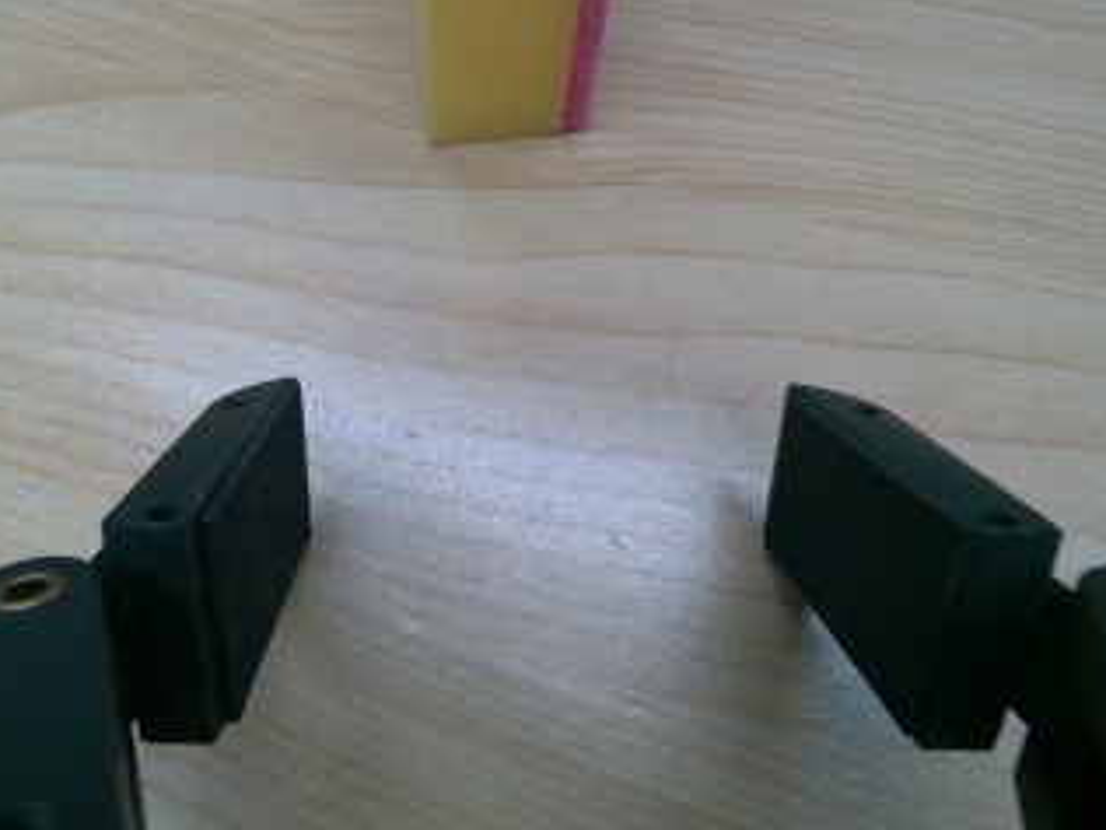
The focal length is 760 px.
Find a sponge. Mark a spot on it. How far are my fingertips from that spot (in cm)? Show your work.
Where the fingertips would meet: pixel (537, 468), depth ≈ 11.2 cm
Sponge: pixel (509, 61), depth ≈ 12.8 cm
Forward = object depth - fingertip depth = 12.8 - 11.2 = 1.6 cm
Right of the fingertips ≈ -0.3 cm
Down from the fingertips ≈ -6.8 cm
Distance = √(forward² + right² + down²) = √(1.6² + (-0.3)² + (-6.8)²) = 7.0 cm
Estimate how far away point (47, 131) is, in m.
0.14
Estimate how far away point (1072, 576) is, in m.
0.11
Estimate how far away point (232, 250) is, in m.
0.13
